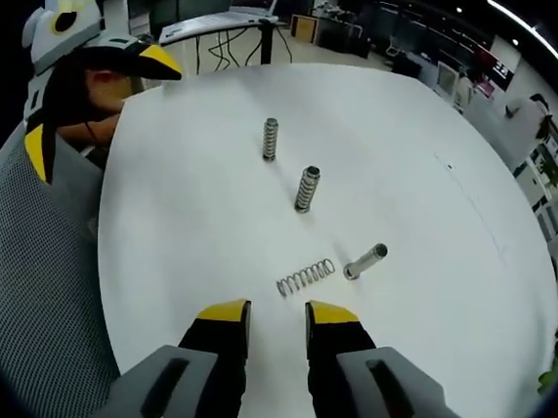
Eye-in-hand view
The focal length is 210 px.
What's the depth of the bare pin seen at [365, 262] in this frame? 150mm
Taking 300mm as the threshold, is the loose spring seen at [305, 275] beyond it from the camera? (Y/N) N
So how far away from us is the point at [250, 44] in this picture? 2881mm
I need to know if the point at [376, 247] is closer than 210mm to the camera. (Y/N) Y
Looking at this photo, is the point at [342, 77] farther from the camera than the point at [128, 79]? (Y/N) N
What distance is the point at [178, 294] from the camera at? 158mm
Which is further off, the point at [146, 265] or the point at [196, 167]? the point at [196, 167]
Length of the straight line joining the bare pin seen at [365, 262] and the point at [376, 247]? 18mm
